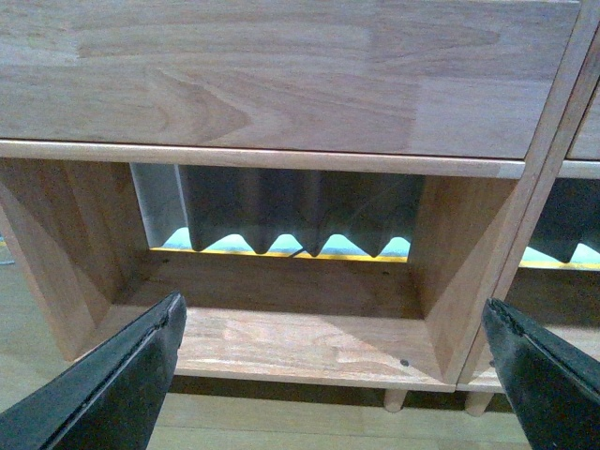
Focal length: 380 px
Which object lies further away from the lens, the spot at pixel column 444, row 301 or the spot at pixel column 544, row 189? Of the spot at pixel column 444, row 301 and the spot at pixel column 544, row 189, the camera is farther from the spot at pixel column 444, row 301.
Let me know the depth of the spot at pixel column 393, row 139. The distance between the lens and the spot at pixel column 393, row 139 is 35.3 cm.
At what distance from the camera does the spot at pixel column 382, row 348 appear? The spot at pixel column 382, row 348 appears at a camera distance of 61.5 cm.
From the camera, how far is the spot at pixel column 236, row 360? From where the picture was taken, the spot at pixel column 236, row 360 is about 59.4 cm away.
